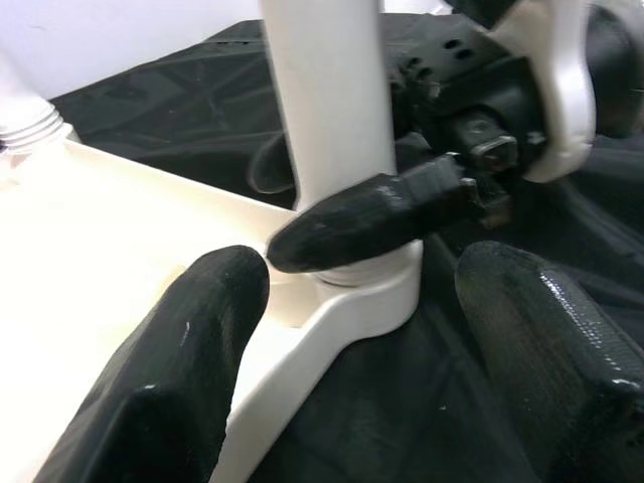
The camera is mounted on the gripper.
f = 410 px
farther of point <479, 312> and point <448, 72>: Point <448, 72>.
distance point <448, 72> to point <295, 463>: 147 mm.
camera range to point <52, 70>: 455 mm.
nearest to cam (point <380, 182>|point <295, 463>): Point <380, 182>.
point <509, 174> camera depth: 133 mm.
